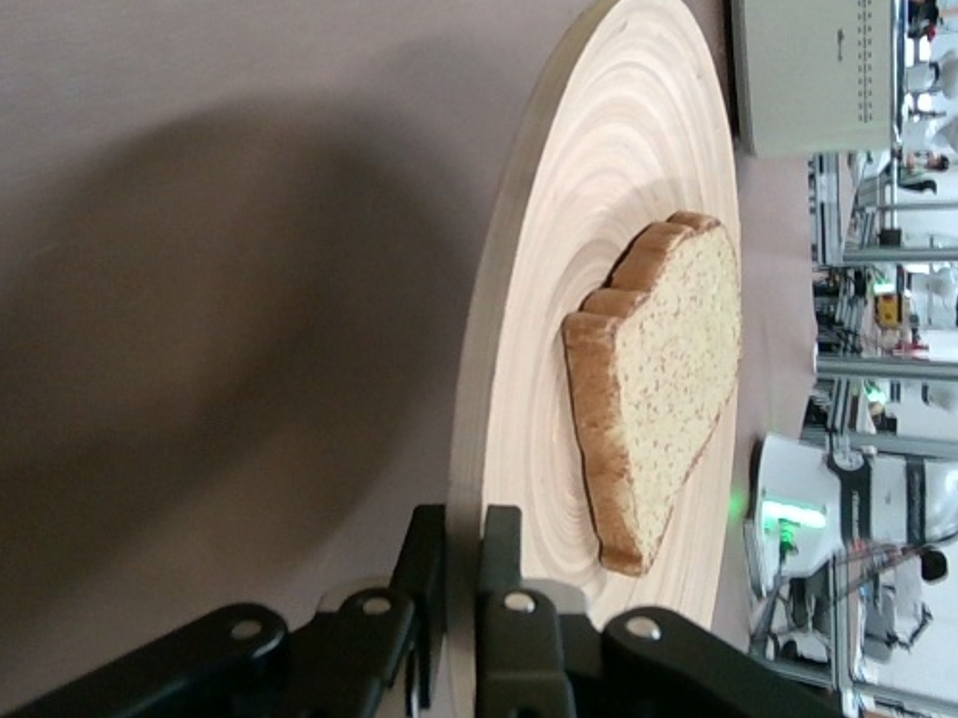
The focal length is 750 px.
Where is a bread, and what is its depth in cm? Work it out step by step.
Pixel: (651, 340)
Endpoints: (651, 225), (651, 563)
Apparent span = 563 − 225 = 338 px
Real span ≈ 13.4 cm
Distance from the camera = focal length × real span / apparent span = 750 × 13.4 / 338 = 29.7 cm
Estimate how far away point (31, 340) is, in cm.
18.4
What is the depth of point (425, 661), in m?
0.130
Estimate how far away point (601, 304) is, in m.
0.261
